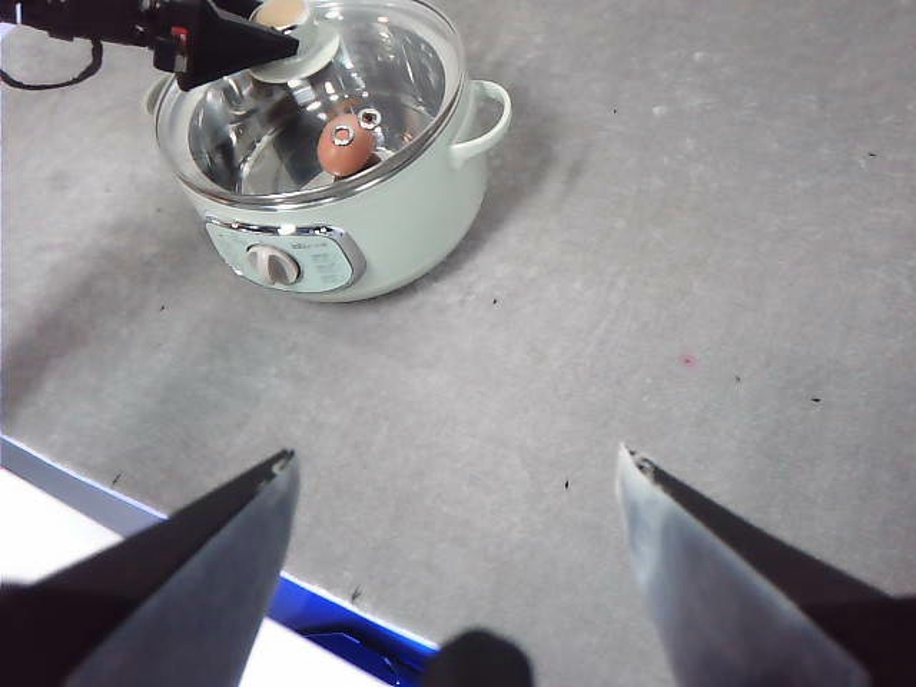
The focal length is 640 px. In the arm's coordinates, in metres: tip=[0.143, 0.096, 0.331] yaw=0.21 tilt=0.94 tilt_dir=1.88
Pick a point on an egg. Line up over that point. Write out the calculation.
Egg: at (341, 148)
Going straight down, the gripper lands at: (529, 654)
Gap right in the image ≈ -0.133 m
Gap up in the image ≈ 0.362 m
Image right, in the arm's axes = (cos(yaw), sin(yaw)) = (cos(0.21), sin(0.21)) = (0.978, 0.208)
Image up, in the arm's axes = (-sin(yaw), cos(yaw)) = (-0.208, 0.978)
Move = gap right × image right + gap up × image up = -0.133 × (0.978, 0.208) + 0.362 × (-0.208, 0.978) = (-0.205, 0.326) m
Target = tip + move = (0.143, 0.096) + (-0.205, 0.326) = (-0.062, 0.422) m
Distance to move = √((-0.205)² + 0.326²) = 0.385 m
Lined up already (within 0.02 m)? 0.385 ≥ 0.02, so no
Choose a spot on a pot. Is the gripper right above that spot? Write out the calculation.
Pot: at (415, 215)
Going straight down, the gripper lands at: (529, 654)
Gap right in the image ≈ -0.066 m
Gap up in the image ≈ 0.279 m
Image right, in the arm's axes = (cos(yaw), sin(yaw)) = (cos(0.21), sin(0.21)) = (0.978, 0.208)
Image up, in the arm's axes = (-sin(yaw), cos(yaw)) = (-0.208, 0.978)
Move = gap right × image right + gap up × image up = -0.066 × (0.978, 0.208) + 0.279 × (-0.208, 0.978) = (-0.123, 0.259) m
Target = tip + move = (0.143, 0.096) + (-0.123, 0.259) = (0.020, 0.355) m
Distance to move = √((-0.123)² + 0.259²) = 0.287 m
Lined up (within 0.02 m)? 0.287 ≥ 0.02, so no
